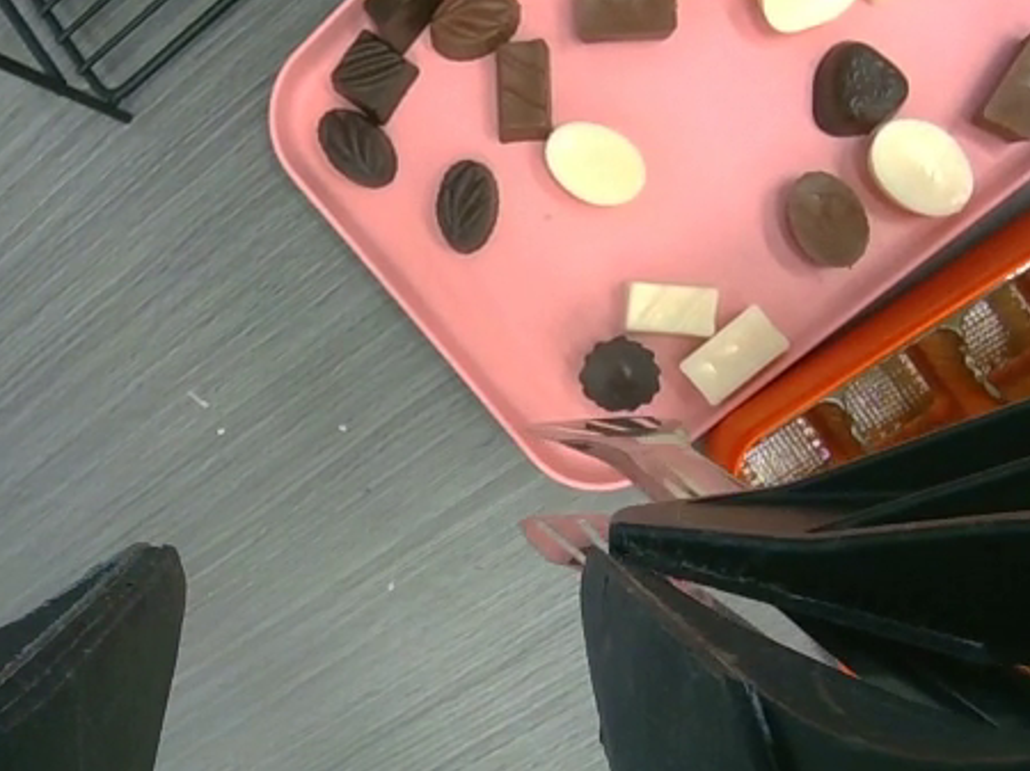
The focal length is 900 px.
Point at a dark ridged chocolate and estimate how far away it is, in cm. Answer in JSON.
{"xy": [360, 149], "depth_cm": 35.3}
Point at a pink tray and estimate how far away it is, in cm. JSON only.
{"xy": [710, 101], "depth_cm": 34.0}
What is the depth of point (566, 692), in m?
0.389
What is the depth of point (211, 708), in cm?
42.3
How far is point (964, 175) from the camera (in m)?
0.314
